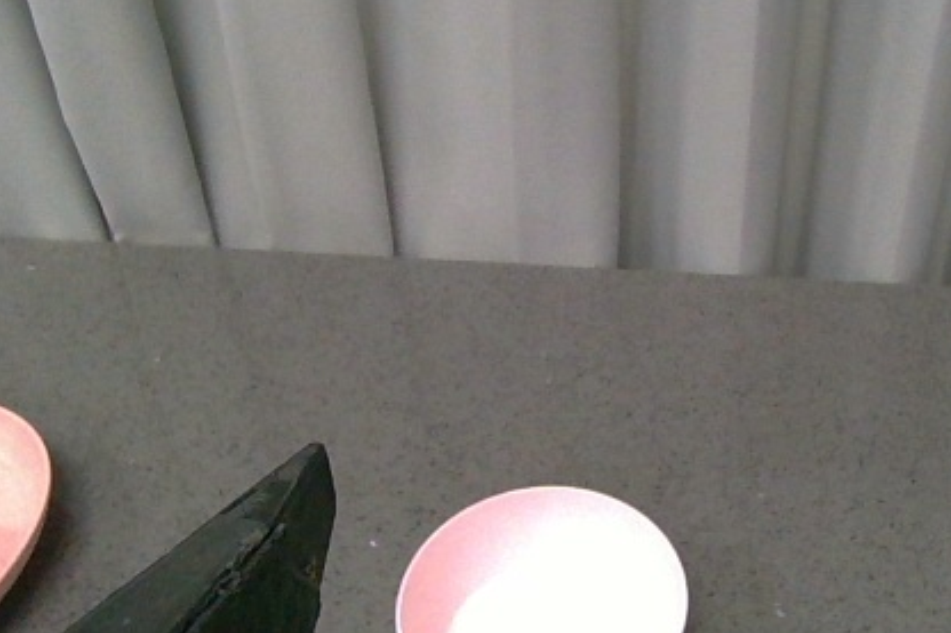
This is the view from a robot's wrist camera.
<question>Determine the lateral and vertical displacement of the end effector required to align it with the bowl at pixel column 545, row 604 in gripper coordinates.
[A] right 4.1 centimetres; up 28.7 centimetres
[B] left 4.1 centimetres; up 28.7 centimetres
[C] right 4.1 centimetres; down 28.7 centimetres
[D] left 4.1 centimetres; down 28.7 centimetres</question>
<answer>D</answer>
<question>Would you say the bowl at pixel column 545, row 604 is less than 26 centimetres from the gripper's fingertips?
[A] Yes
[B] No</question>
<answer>B</answer>
